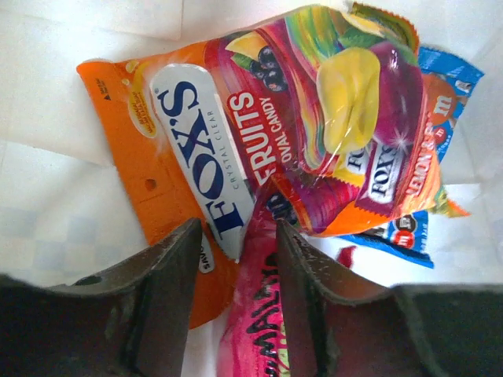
Which one, the fruit-candy packet seen at <339, 102> or the small blue packet seen at <392, 238>, is farther from the gripper's fingertips?
small blue packet
If the robot picked up the orange packet seen at <156, 133>, would it need to carry it left or right to reach the pink packet seen at <255, 338>?
right
Toward the small blue packet seen at <392, 238>, does the orange packet seen at <156, 133> need to move up or down in the image?
down
